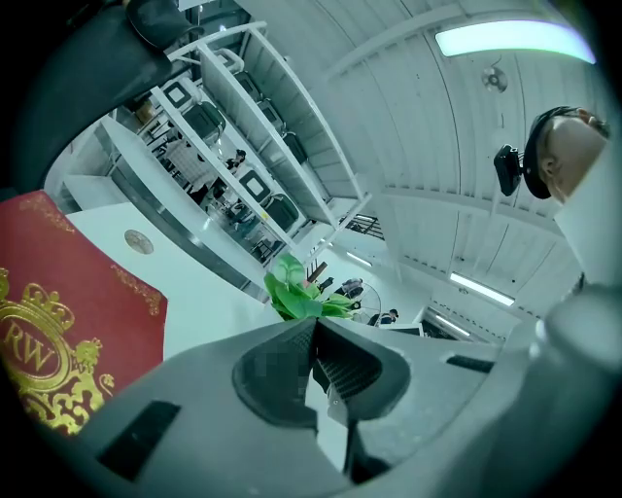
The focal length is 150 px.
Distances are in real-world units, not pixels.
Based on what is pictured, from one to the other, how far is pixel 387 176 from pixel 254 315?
8.461ft

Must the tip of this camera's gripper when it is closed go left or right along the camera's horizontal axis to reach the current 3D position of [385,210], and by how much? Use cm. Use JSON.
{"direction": "right", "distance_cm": 130.7}

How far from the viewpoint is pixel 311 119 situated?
39.44 inches

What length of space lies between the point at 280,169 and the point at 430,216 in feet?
7.688

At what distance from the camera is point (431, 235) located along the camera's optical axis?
89.57 inches

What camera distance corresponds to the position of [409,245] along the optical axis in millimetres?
2959

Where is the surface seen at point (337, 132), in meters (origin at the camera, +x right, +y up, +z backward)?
(0.362, 1.721, -1.884)

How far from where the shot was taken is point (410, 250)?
120.25 inches

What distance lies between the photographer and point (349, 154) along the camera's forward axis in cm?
205.5

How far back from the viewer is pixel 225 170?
76.0cm

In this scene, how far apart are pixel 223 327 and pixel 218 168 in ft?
2.940

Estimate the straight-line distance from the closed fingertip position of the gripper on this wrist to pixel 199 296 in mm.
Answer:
256

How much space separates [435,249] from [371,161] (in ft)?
6.711

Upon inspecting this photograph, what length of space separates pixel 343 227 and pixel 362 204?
341 mm

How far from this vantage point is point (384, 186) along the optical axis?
2.261 meters

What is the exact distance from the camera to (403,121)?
124.1 centimetres

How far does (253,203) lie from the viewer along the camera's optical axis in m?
0.917

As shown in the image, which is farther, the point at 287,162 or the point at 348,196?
the point at 348,196

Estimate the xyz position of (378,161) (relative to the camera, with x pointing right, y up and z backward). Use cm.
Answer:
(101.6, 132.8, -201.4)

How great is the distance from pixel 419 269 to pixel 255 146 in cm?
379.5

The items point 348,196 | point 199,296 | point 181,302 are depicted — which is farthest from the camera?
point 348,196

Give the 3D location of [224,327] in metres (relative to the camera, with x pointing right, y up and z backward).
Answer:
(-0.159, -0.145, -0.221)

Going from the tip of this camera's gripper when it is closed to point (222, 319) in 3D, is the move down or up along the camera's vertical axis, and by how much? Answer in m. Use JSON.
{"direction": "down", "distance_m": 0.083}

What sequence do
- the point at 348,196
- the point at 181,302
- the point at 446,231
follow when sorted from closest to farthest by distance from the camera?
the point at 181,302 < the point at 348,196 < the point at 446,231

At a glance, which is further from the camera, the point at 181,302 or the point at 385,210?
the point at 385,210

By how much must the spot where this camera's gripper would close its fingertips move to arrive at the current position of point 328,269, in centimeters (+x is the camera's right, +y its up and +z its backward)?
(55.9, -82.2, -529.0)

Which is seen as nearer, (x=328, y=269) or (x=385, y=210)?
(x=385, y=210)
